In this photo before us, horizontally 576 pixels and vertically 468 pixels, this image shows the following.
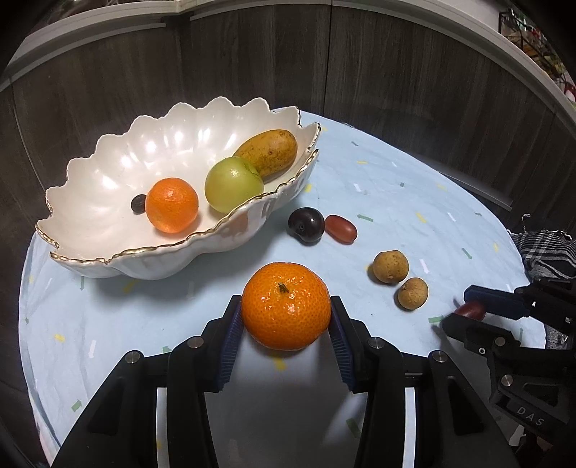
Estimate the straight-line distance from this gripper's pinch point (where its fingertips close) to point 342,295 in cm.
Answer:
4.1

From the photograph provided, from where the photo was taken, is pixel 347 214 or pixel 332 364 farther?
pixel 347 214

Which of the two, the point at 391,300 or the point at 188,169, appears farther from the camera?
the point at 188,169

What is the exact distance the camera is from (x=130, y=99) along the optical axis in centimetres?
30.9

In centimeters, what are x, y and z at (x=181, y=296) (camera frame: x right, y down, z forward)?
(-7.2, 3.6, 13.8)

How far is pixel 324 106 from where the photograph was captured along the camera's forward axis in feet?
1.331

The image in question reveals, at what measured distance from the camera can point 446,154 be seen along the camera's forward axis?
0.377 meters

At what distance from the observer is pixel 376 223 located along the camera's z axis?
7.46 inches

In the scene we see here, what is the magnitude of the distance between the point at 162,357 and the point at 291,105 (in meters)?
0.508

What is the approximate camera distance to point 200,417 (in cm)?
4.3

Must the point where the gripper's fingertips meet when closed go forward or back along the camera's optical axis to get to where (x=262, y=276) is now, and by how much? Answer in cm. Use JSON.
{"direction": "back", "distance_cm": 2.8}

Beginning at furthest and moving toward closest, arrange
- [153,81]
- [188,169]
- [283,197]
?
[153,81] > [188,169] > [283,197]

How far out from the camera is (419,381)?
60 millimetres

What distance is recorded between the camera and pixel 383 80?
31.8 cm

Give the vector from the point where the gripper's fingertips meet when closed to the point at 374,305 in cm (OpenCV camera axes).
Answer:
(6.1, 0.7, 0.8)

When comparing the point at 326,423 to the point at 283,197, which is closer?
the point at 326,423

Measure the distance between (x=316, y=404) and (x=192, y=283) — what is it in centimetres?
11.3

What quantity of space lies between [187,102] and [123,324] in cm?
59.6

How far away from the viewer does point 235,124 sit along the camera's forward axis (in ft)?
0.836

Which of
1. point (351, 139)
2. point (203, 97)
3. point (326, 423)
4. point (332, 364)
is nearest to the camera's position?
point (326, 423)

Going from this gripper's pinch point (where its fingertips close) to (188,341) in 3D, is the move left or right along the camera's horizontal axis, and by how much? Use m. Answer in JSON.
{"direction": "left", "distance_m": 0.038}

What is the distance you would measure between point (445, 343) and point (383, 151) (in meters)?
0.272

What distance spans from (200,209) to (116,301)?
0.355ft

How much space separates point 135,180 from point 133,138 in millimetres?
68

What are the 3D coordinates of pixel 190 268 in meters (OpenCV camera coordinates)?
(-0.071, 0.018, 0.154)

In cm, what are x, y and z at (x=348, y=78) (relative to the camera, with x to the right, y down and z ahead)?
(12.7, -33.5, 34.2)

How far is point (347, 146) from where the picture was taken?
29.1cm
